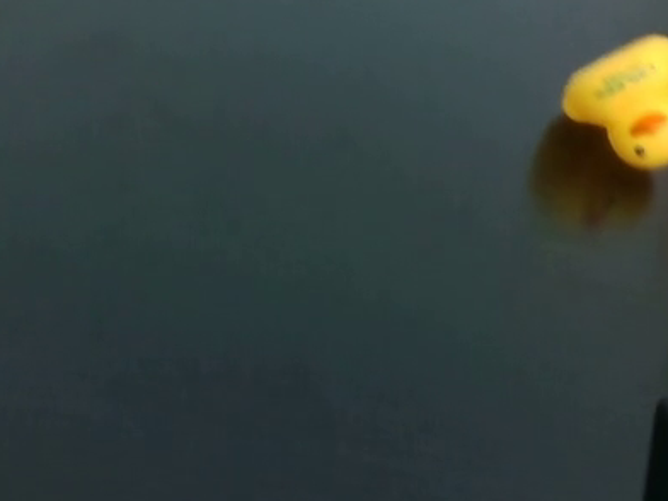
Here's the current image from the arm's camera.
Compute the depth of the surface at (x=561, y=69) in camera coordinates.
44.5 cm.
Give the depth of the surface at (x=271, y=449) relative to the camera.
25.9 cm.
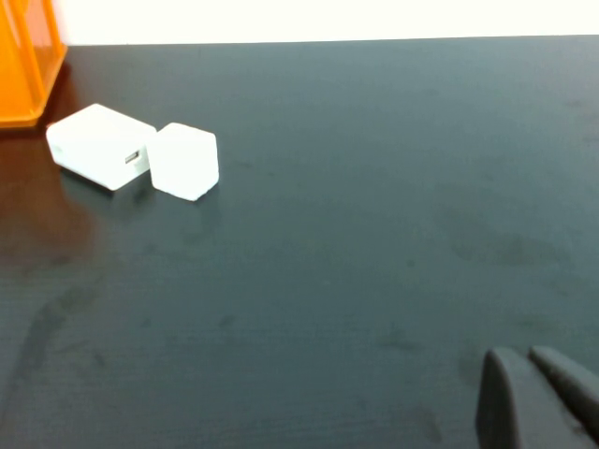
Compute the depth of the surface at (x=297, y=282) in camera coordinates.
29.9 cm.
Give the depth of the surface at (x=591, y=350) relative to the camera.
27.1 cm.
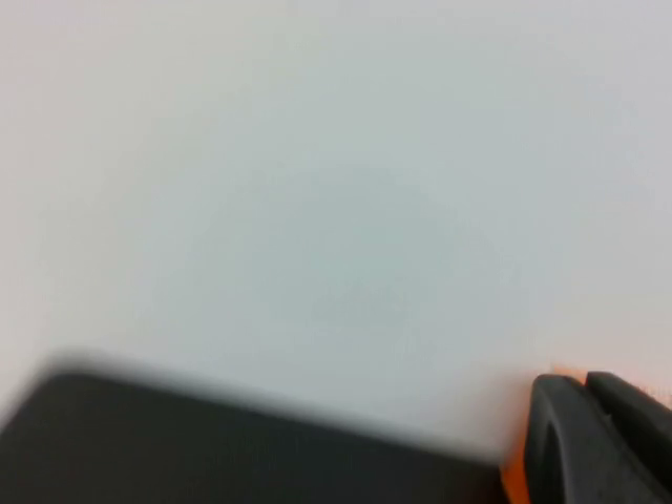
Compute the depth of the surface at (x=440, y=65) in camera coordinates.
50.7 cm.
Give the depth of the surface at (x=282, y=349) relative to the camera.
60.7 cm.
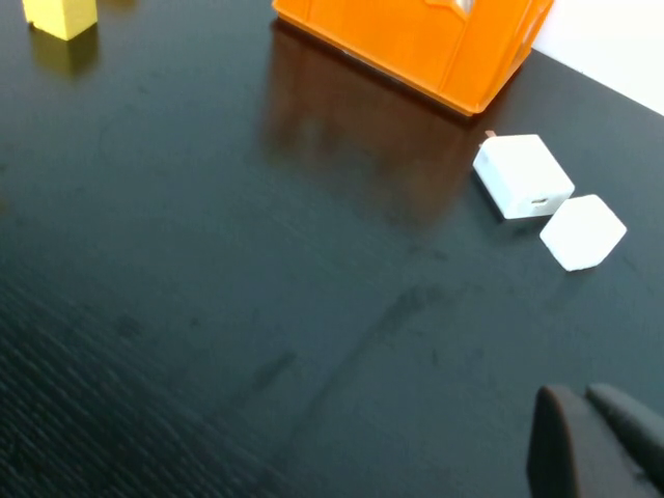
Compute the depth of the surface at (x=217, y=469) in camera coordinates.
27.6 cm.
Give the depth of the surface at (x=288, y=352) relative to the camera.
32.0 cm.
